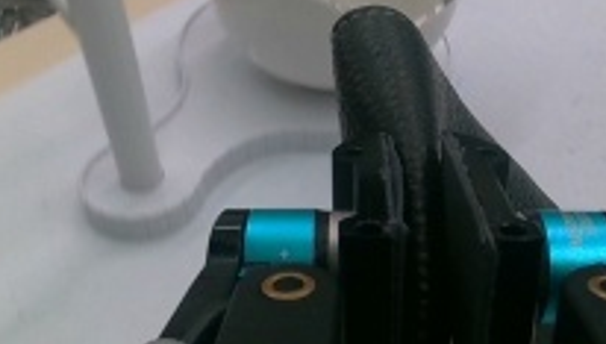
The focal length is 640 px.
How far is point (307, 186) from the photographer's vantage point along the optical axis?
333 mm

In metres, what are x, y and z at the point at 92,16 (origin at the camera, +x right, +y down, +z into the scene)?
(-0.079, -0.059, 0.250)

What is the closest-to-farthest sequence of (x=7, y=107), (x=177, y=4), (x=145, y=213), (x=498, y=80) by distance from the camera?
(x=145, y=213) → (x=7, y=107) → (x=498, y=80) → (x=177, y=4)

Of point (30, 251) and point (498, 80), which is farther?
point (498, 80)

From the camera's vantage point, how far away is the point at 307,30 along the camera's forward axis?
11.97 inches

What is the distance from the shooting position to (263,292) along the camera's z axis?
72mm

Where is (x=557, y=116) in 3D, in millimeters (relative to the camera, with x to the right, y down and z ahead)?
(156, -34, 379)

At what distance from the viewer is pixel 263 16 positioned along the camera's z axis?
308 millimetres

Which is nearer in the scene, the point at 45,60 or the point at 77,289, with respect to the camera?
the point at 77,289

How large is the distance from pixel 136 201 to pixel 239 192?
51 millimetres

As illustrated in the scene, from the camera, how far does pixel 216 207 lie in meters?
0.322

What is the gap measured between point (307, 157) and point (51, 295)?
142mm

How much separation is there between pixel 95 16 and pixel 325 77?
0.123 metres

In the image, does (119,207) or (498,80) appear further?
(498,80)

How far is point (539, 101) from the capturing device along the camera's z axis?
1.278 ft

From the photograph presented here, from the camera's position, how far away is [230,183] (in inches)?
13.11

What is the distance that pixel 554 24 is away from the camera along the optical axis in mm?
450

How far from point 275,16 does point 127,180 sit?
10.4 cm

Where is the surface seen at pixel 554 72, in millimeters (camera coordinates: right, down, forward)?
(167, -66, 411)

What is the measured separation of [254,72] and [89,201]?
0.124 meters

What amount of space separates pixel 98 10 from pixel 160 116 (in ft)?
0.360

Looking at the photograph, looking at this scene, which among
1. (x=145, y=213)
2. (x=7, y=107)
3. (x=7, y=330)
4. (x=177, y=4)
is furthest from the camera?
(x=177, y=4)

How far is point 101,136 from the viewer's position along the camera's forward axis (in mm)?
358
